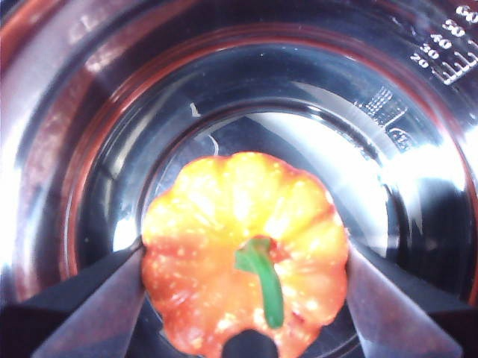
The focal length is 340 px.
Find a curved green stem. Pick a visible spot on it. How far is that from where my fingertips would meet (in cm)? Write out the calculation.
Where the fingertips would meet: at (244, 242), depth: about 13.4 cm
Curved green stem: at (264, 280), depth: about 9.1 cm
Ahead = object depth - fingertip depth = 9.1 - 13.4 = -4.3 cm
Right of the fingertips: about 0.5 cm
Down from the fingertips: about 0.2 cm
Straight-line distance = sqrt(ahead^2 + right^2 + down^2) = sqrt((-4.3)^2 + 0.5^2 + 0.2^2) = 4.3 cm
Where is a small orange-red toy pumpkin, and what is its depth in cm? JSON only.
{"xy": [243, 246], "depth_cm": 10.3}
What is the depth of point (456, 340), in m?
0.072
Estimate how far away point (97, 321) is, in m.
0.093
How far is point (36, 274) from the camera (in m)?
0.140
